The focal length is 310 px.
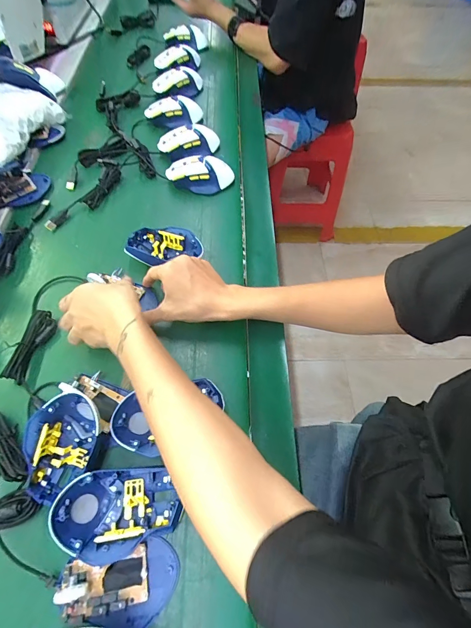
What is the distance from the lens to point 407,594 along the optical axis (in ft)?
0.464

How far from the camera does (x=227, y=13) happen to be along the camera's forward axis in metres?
0.773

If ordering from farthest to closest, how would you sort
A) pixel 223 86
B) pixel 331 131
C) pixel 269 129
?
1. pixel 331 131
2. pixel 269 129
3. pixel 223 86

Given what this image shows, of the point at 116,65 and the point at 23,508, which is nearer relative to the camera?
the point at 23,508

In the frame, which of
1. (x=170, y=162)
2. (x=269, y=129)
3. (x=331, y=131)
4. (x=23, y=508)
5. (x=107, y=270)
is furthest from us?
(x=331, y=131)

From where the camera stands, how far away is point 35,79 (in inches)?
24.53

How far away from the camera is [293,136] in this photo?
3.213 ft

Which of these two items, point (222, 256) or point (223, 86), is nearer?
point (222, 256)

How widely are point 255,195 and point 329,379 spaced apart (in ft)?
2.684

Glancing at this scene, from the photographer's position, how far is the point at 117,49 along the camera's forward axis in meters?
0.786

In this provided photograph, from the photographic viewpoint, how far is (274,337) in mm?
421

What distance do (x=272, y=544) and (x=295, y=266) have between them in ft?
4.376

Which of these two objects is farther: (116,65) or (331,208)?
(331,208)

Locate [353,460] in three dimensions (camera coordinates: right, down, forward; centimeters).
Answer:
(14.8, 18.5, 39.4)

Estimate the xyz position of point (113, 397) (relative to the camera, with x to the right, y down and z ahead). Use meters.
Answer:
(-0.149, 0.102, 0.382)

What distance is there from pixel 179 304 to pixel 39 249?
0.280 meters

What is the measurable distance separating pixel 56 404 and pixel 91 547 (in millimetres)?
140

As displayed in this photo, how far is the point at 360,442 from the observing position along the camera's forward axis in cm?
39.9

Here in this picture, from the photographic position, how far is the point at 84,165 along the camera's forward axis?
23.34 inches

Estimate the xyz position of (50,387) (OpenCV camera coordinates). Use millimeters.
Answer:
(-234, 93, 396)

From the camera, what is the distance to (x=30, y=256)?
49.2cm

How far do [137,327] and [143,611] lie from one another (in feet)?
0.866

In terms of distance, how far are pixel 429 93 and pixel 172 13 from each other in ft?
6.293
